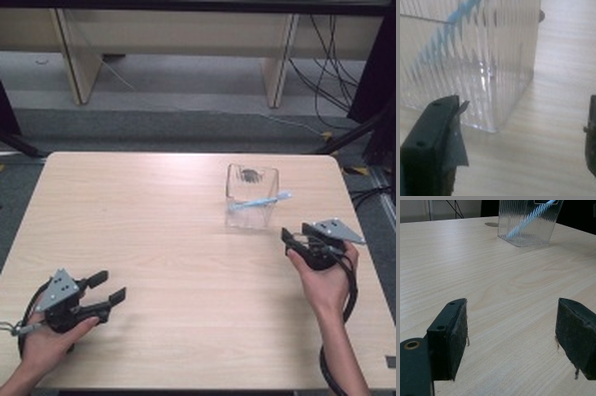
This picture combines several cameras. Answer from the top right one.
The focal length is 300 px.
Prompt: As seen in the photo, which lies farther from the camera: the holder at (447, 36) or the surface at (429, 14)?
Response: The surface at (429, 14) is further away.

Prompt: Find the distance between the surface at (476, 7) and the camera. Measure in cm.
Response: Approximately 14.7 cm.

Prompt: Of the two, the surface at (526, 185) and the surface at (535, 131), which one is farther back?
Response: It's the surface at (535, 131).

Prompt: Is the surface at (529, 26) or is the surface at (407, 20) the farther one from the camera?
Response: The surface at (529, 26), I'd say.

Prompt: Tell me the distance from the viewpoint to the surface at (513, 6). Measure in cm.
Response: 17.0 cm.

Prompt: Find the distance between the holder at (447, 36) and the surface at (526, 185). Measure in cm.
Response: Just about 9.8 cm.

